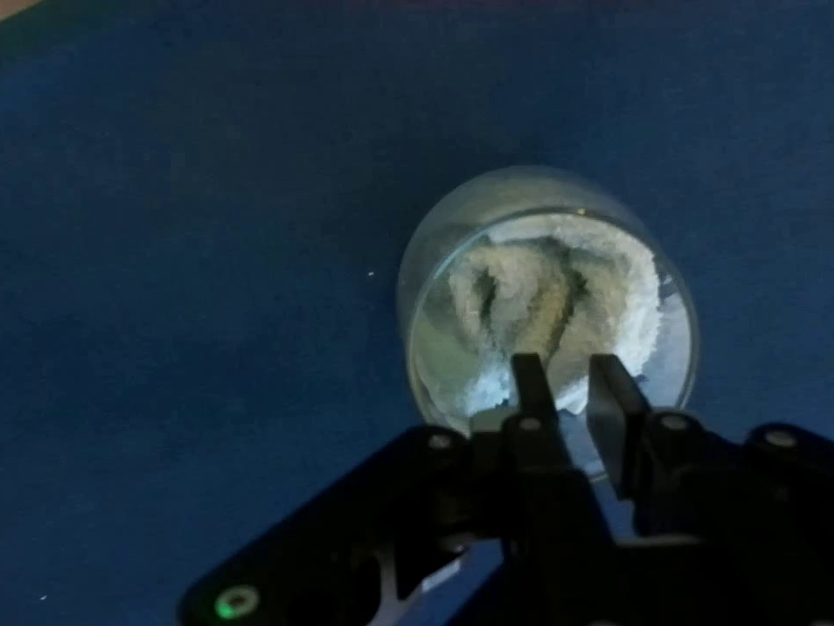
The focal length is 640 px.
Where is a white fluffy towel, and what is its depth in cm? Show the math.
Position in the image: (547, 292)
Edges: (413, 336), (659, 298)
Apparent span = sqrt((659 - 413)^2 + (336 - 298)^2) = 249 px
Real span: about 6.9 cm
Distance = focal length * real span / apparent span = 640 * 6.9 / 249 = 17.7 cm
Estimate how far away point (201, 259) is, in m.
0.263
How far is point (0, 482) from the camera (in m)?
0.296
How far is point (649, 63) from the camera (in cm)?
23.4
